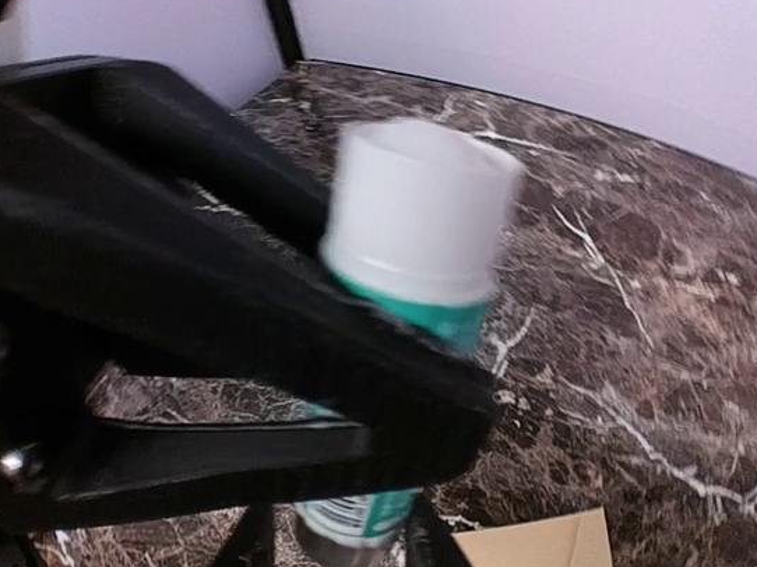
the white cap at (423, 193) vertical displacement from fingertip boresight, wrist camera: 2.9 in up
the white cap at (423, 193) offset from gripper (L/R): 0.4 in right
